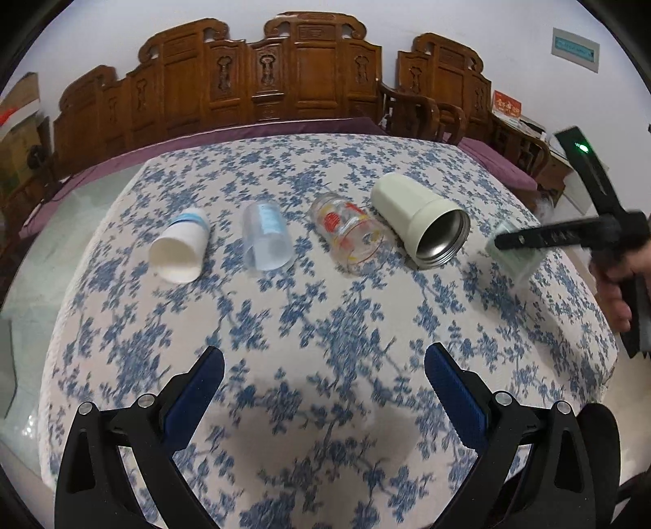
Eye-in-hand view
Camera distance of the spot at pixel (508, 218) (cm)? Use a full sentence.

From the lens, the spot at pixel (508, 218) is about 42.3 cm away.

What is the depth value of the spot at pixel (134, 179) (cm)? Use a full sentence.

The spot at pixel (134, 179) is at a depth of 45.8 cm.

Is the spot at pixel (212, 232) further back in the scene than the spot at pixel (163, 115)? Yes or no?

No.

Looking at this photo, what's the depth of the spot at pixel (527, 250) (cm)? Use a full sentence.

The camera is separated from the spot at pixel (527, 250) by 19.4 cm.

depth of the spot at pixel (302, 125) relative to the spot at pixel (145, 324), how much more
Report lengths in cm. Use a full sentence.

Along the viewing axis, the spot at pixel (302, 125) lies beyond the spot at pixel (145, 324) by 78.5 cm.

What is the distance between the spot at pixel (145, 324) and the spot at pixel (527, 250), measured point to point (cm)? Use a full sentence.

The spot at pixel (145, 324) and the spot at pixel (527, 250) are 42.5 cm apart.

